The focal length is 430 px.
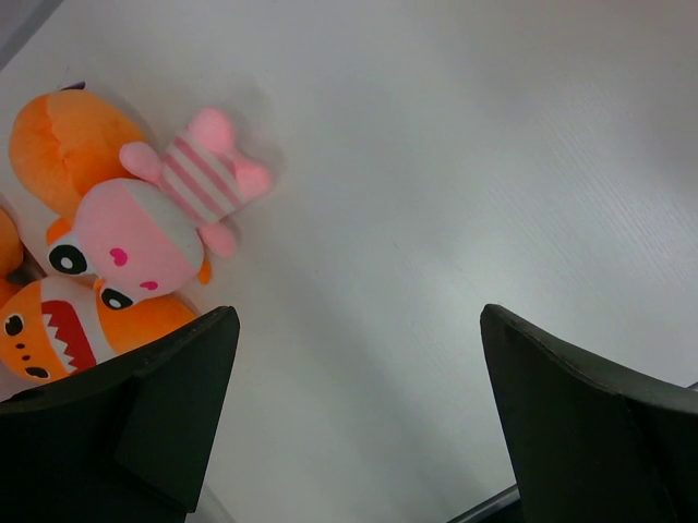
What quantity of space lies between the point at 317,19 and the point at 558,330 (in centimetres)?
38.3

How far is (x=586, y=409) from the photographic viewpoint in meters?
0.080

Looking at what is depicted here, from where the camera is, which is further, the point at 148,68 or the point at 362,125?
the point at 148,68

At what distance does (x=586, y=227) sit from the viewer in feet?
1.296

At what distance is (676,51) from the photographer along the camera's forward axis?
1.198 ft

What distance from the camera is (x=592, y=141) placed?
38.5 cm

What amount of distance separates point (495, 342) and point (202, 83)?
1.388ft

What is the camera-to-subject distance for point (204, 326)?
0.399 feet

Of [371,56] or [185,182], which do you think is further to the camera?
[371,56]

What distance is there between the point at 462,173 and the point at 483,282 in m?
0.108

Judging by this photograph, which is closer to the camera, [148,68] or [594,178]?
[594,178]

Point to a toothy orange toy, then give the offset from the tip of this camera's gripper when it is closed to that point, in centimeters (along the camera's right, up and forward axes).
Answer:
[65, 327], offset (-28.0, -4.4, 25.8)

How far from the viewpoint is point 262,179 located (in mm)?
409

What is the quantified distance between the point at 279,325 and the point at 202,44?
0.993 feet

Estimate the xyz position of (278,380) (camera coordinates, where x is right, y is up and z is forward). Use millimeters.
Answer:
(-83, -130, 467)

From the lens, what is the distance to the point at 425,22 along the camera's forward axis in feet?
1.298

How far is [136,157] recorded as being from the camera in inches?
13.95

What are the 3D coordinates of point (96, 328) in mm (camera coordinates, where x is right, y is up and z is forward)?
(-254, -65, 415)
